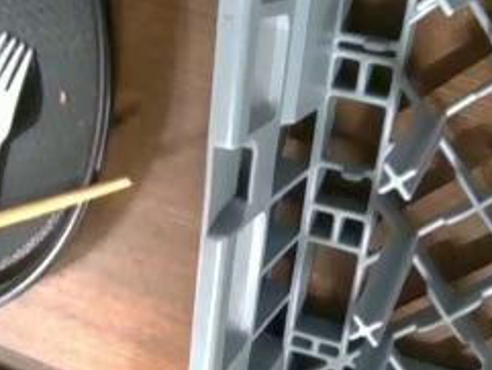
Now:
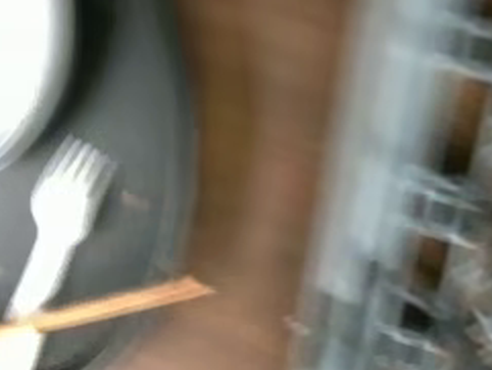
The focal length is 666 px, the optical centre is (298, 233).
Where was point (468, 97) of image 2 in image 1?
out of view
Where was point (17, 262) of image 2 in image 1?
out of view
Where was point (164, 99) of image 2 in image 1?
out of view
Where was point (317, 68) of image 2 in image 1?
out of view
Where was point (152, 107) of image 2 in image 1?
out of view
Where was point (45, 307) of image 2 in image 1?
out of view
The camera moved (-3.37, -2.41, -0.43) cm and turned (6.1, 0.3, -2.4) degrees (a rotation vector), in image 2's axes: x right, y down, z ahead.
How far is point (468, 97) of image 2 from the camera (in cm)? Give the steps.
Match in image 1: out of view, so can't triangulate
Depth ≈ 26.4 cm
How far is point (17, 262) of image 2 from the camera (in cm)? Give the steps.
Match in image 1: out of view, so can't triangulate
Depth ≈ 37.7 cm
